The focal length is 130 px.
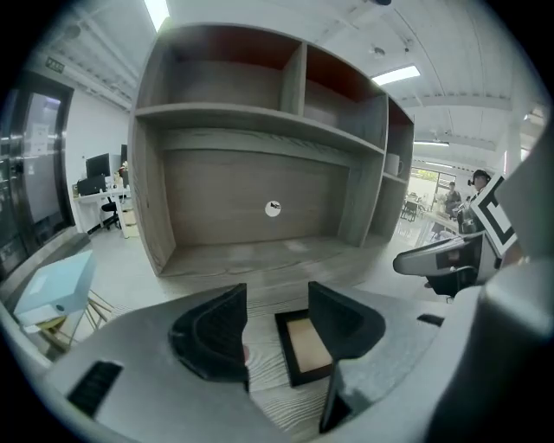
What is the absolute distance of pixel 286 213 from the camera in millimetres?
429

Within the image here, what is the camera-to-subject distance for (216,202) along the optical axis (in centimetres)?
34.4

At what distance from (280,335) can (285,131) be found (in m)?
0.410

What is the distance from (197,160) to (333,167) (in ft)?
1.394

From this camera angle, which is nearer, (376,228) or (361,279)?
(361,279)

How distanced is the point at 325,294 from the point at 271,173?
1.138 ft

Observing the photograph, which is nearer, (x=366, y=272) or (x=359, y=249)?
(x=366, y=272)

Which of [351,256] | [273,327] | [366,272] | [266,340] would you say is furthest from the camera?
[351,256]

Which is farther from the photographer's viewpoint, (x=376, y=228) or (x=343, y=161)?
(x=376, y=228)

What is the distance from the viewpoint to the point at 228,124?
0.238 metres

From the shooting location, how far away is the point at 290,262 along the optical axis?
340mm

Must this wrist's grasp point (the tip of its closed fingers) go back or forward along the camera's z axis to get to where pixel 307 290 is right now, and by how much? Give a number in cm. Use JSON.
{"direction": "forward", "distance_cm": 14.4}

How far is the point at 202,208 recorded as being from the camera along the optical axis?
1.099 feet

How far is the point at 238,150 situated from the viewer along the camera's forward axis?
0.306 m

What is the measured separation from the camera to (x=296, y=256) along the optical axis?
14.56 inches

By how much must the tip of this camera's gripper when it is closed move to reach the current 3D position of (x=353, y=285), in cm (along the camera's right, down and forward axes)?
(17.4, 10.1, 15.7)

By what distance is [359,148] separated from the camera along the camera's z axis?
1.057 feet

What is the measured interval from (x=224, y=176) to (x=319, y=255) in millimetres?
356

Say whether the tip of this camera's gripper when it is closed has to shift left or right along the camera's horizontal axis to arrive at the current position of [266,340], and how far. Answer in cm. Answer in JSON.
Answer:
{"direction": "left", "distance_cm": 2.4}

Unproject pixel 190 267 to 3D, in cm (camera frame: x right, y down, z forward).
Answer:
(-21.0, 11.6, 27.5)

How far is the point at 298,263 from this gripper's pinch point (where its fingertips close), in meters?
0.242

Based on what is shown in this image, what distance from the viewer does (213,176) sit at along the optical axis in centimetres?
31.5

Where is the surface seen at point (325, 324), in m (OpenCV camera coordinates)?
(0.031, 0.067, 0.069)

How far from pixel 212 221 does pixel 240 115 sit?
28.1cm

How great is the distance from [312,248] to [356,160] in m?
0.363

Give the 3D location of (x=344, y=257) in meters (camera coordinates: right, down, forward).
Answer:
(0.209, 0.116, 0.375)

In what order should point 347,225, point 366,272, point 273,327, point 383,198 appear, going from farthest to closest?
1. point 383,198
2. point 347,225
3. point 366,272
4. point 273,327
